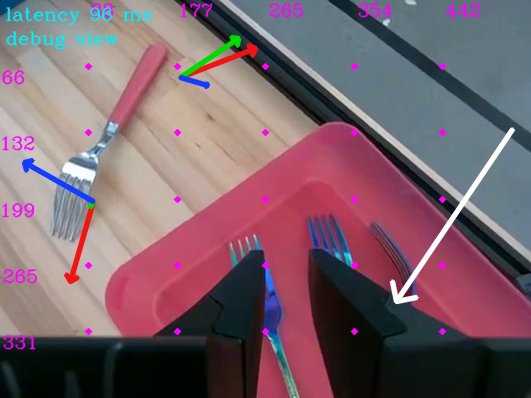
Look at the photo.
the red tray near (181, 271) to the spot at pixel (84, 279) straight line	7.0 centimetres
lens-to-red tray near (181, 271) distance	26.1 centimetres
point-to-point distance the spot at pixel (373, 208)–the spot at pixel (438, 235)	5.5 centimetres
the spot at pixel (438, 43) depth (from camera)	146.6 centimetres
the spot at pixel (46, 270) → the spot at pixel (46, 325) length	3.9 centimetres
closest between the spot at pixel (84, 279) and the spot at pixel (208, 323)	The spot at pixel (208, 323)
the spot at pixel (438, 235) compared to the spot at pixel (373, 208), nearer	The spot at pixel (438, 235)
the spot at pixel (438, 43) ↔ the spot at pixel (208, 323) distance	170.6 centimetres
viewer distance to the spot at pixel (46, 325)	24.1 centimetres
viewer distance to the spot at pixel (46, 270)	25.5 centimetres
